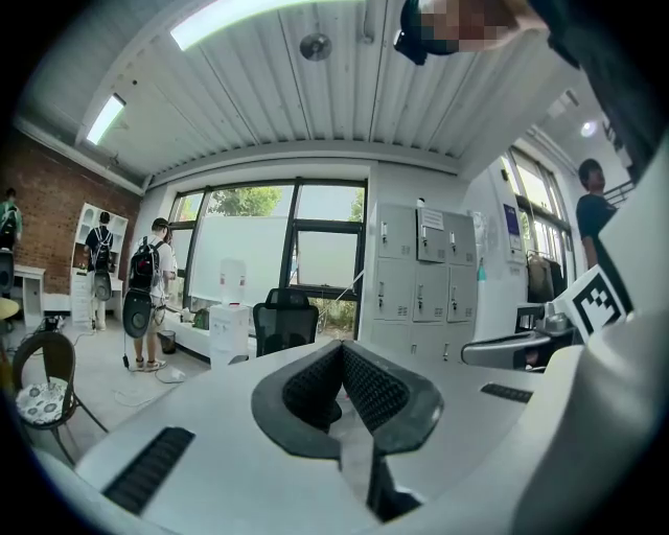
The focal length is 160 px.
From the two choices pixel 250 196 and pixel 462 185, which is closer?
pixel 462 185

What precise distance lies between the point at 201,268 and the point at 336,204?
2191 millimetres

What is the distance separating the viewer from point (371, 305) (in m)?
1.079

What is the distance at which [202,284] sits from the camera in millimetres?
1916

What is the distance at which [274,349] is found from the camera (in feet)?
3.332

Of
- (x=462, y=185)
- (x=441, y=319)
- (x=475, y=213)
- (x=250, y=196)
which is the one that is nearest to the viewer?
(x=441, y=319)

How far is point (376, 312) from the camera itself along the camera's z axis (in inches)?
41.62

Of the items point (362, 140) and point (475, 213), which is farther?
point (362, 140)

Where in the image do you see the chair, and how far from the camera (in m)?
[284, 322], 1.150 m

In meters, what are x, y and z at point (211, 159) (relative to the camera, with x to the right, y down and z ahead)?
(-1.828, -1.569, 1.680)

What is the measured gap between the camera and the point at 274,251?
1910 millimetres

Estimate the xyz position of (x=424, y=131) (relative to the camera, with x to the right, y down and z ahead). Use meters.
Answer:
(0.993, -1.527, 1.312)

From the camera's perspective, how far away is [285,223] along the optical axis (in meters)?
1.958

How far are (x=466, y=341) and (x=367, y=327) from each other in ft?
2.813

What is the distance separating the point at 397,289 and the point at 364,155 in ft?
5.176

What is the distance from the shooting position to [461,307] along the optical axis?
3.405 feet

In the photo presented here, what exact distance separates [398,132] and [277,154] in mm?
1466

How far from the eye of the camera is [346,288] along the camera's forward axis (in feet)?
5.912
